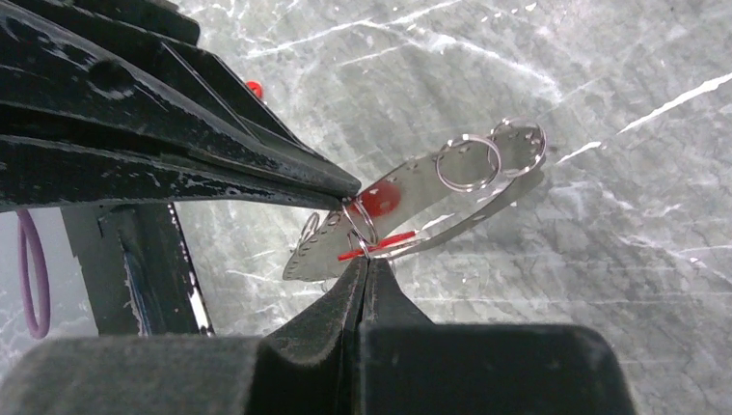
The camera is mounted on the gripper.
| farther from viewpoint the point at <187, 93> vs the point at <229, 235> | The point at <229, 235> |
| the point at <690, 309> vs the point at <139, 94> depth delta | 0.11 m |
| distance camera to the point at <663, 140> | 0.24 m |
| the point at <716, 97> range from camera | 0.23 m |
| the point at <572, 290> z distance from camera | 0.25 m |
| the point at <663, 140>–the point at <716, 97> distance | 0.04 m |
